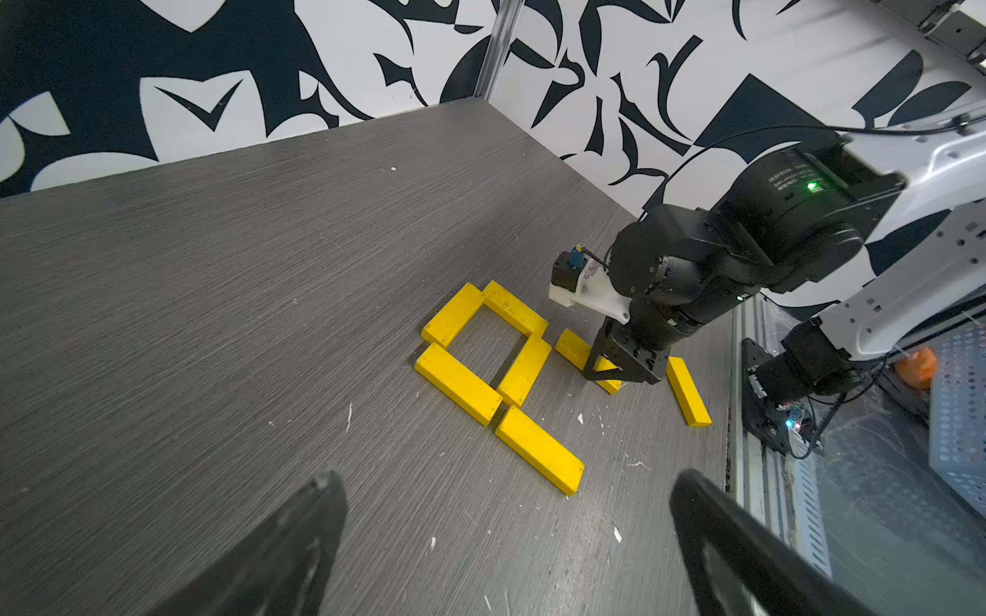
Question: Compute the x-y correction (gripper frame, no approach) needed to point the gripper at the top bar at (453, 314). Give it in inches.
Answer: left: 2.0 in, down: 4.0 in

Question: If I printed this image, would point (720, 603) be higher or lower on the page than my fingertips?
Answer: lower

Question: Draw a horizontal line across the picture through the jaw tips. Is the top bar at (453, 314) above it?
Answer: yes

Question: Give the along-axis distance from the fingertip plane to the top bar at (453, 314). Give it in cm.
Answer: around 27.2 cm

